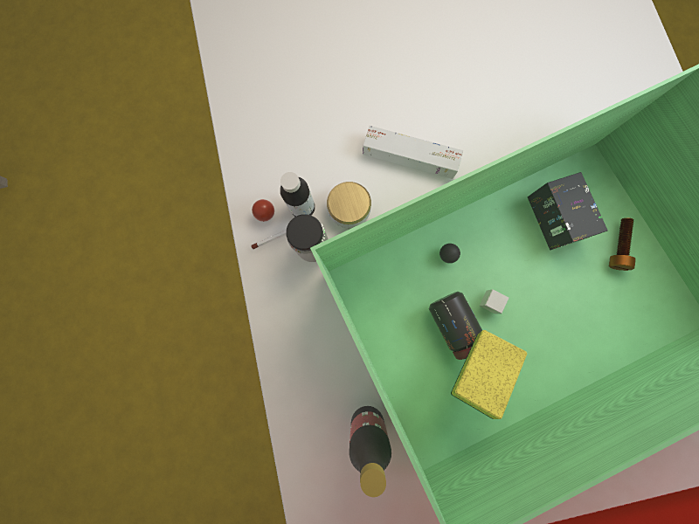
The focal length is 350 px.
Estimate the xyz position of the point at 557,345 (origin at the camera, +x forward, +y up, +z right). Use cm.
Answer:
(64.1, -15.3, 38.0)

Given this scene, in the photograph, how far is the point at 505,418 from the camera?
0.62 metres

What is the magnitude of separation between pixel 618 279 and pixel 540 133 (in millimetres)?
320

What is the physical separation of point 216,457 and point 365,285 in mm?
1283

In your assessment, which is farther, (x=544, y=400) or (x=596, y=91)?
(x=596, y=91)

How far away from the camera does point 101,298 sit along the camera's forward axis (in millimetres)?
1607

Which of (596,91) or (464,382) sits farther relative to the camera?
(596,91)

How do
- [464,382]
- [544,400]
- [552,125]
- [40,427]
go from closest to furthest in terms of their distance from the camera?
1. [464,382]
2. [544,400]
3. [552,125]
4. [40,427]

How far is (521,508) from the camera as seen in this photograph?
0.42 metres

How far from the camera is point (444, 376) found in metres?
0.64

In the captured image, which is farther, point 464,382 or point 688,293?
point 688,293

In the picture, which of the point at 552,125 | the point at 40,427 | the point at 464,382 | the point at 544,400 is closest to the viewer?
the point at 464,382

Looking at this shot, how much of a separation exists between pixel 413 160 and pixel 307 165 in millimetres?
211

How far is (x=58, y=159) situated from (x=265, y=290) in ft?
5.72

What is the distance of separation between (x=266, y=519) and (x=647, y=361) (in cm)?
149.4

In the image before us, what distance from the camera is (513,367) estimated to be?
0.53 metres

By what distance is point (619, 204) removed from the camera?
68.0cm

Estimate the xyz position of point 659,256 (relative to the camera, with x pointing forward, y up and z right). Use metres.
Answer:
(0.662, 0.011, 0.586)

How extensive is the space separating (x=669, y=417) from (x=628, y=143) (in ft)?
1.52

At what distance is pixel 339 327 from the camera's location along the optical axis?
0.66m

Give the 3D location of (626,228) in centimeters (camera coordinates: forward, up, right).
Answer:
(64.5, 6.2, 51.2)

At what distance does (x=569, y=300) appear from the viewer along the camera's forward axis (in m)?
0.65

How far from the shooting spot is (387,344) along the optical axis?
0.65 m
